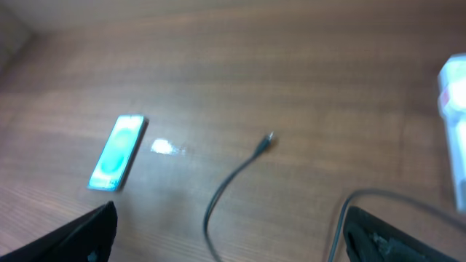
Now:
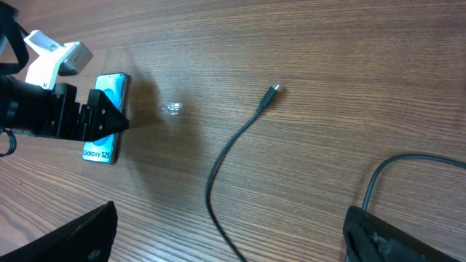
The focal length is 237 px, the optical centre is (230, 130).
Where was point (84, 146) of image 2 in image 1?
[93, 174]
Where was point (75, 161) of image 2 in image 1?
[79, 188]
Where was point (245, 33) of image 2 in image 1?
[248, 98]
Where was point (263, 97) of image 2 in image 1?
[259, 143]
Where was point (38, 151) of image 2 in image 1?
[41, 178]
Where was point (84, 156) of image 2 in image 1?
[90, 183]
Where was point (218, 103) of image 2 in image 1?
[223, 146]
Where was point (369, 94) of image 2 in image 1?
[338, 146]
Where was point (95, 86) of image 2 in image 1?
[115, 124]
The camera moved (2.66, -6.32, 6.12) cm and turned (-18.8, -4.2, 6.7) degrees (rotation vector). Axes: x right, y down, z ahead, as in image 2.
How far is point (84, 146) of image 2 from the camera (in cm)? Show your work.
Same point in image 1: (93, 174)
Lens distortion: small
Without the rotation = (93, 174) rotated by (18.8, 4.2, -6.7) degrees = (119, 109)
Shift in y = 109 - 146 = -37 px
Pixels from centre = 109 - 130 = -21 px
Depth = (focal length × move down - pixels from centre × move ahead) / shift = (237 × (-6.32) - (-21) × 6.12) / (-37) = (-1497.84 - (-128.52)) / (-37) = -1369.32 / (-37) = 37.0 cm
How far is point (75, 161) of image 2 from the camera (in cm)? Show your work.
Same point in image 1: (79, 188)
Lens distortion: small
Without the rotation = (79, 188) rotated by (18.8, 4.2, -6.7) degrees = (110, 123)
Shift in y = 123 - 161 = -38 px
Pixels from centre = 123 - 130 = -7 px
Depth = (focal length × move down - pixels from centre × move ahead) / shift = (237 × (-6.32) - (-7) × 6.12) / (-38) = (-1497.84 - (-42.84)) / (-38) = -1455 / (-38) = 38.3 cm
